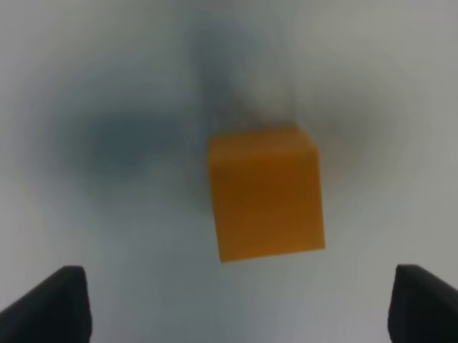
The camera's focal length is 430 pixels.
I'm curious how wide the orange block is.
Answer:
~3.9 cm.
